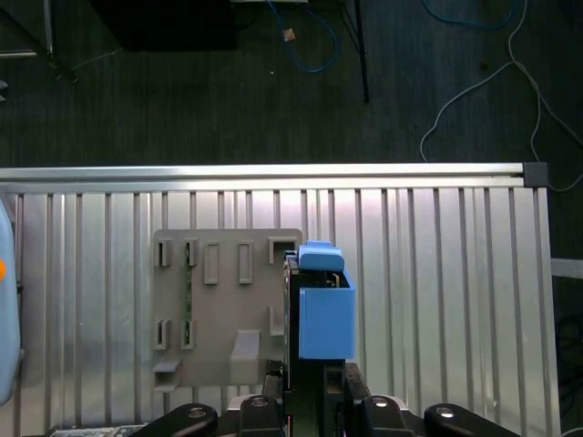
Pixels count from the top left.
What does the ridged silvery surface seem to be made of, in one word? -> metal
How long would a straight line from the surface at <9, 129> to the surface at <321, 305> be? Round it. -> 5ft.
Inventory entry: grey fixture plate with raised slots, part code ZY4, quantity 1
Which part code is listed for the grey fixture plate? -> ZY4
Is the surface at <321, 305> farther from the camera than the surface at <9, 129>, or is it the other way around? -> The surface at <9, 129>.
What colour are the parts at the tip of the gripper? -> bright blue
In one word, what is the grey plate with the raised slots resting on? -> table
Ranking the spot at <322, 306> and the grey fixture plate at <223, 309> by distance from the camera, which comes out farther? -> The grey fixture plate.
